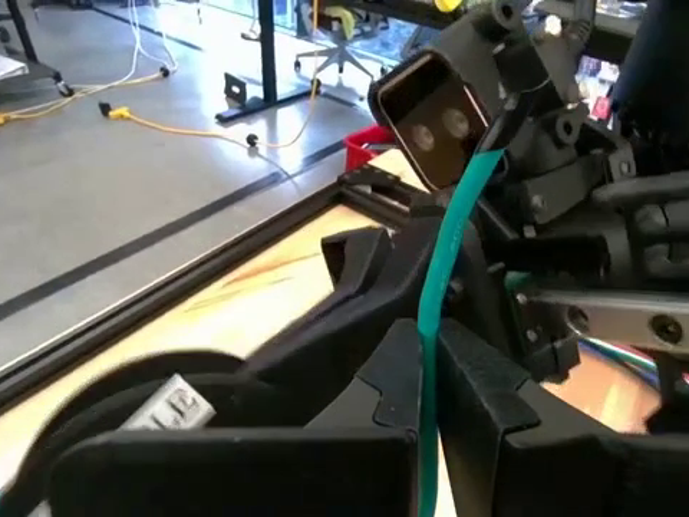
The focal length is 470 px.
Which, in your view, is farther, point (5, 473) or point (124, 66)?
point (124, 66)

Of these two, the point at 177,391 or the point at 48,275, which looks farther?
the point at 48,275

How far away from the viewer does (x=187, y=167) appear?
7.643 feet

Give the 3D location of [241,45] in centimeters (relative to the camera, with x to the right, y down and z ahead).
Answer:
(-84.0, -175.9, 389.8)

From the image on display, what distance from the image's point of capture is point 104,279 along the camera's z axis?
5.491 ft

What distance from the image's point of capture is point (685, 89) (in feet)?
0.475

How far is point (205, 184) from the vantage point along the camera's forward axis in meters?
2.222

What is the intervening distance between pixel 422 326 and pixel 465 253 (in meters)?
0.034

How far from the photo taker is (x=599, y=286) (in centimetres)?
11.3

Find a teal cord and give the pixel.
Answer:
(447,244)

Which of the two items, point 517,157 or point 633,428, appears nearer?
point 517,157

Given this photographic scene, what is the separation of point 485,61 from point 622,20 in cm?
72.1

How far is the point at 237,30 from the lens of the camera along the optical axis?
421.1 cm

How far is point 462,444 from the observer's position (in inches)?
2.93

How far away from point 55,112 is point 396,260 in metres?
3.128

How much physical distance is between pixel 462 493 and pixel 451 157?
11.3 cm

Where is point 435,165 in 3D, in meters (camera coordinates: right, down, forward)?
(0.033, -0.034, 0.167)

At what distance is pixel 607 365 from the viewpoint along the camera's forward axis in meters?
0.411
